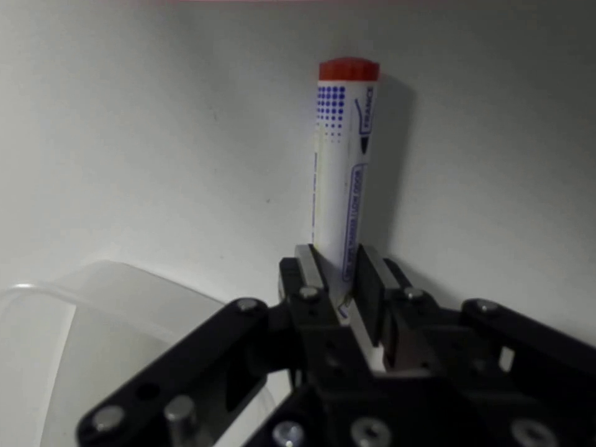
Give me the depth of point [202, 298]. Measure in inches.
7.8 inches
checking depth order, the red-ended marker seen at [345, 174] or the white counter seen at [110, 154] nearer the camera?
the red-ended marker
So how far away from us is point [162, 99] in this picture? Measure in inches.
6.8 inches
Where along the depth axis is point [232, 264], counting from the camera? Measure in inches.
7.6 inches
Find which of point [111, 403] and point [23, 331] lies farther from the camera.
point [23, 331]
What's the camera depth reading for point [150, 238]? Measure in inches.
7.5 inches
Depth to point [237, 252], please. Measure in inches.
7.5 inches
